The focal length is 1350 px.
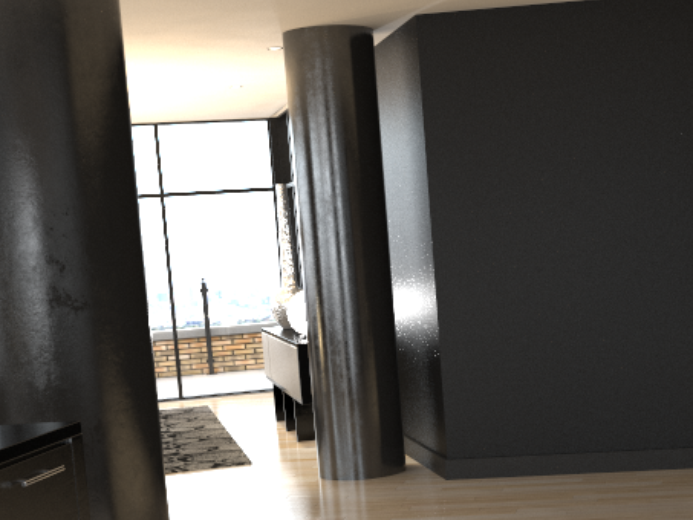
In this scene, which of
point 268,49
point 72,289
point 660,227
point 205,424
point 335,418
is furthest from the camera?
point 205,424

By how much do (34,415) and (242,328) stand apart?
9.34 meters

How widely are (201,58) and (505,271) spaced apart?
277 cm

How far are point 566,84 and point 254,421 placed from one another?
4881mm

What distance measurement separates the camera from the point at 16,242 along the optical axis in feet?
14.7

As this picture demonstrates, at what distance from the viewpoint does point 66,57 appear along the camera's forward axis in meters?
4.60

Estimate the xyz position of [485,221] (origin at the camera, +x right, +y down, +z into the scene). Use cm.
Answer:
(82, -23, 792)

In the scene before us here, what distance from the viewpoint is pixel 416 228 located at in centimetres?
835

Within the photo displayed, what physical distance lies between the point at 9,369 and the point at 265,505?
11.3 ft

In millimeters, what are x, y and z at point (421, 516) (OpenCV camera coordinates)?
(389, 1343, 7007)

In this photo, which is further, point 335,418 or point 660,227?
point 335,418

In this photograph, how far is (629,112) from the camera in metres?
7.73

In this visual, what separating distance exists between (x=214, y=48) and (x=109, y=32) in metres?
4.19

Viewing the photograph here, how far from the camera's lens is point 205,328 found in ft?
45.2

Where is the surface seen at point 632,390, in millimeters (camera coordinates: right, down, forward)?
(1671, 760, 7763)

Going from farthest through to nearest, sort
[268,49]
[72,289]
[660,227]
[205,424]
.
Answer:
[205,424], [268,49], [660,227], [72,289]

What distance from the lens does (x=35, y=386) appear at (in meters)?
4.48

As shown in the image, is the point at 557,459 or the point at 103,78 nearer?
the point at 103,78

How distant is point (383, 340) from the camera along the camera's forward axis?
832 cm

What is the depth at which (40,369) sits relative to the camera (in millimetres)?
4493

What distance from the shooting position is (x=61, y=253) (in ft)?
14.9

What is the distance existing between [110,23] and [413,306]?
13.6 ft

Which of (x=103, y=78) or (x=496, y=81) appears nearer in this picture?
(x=103, y=78)
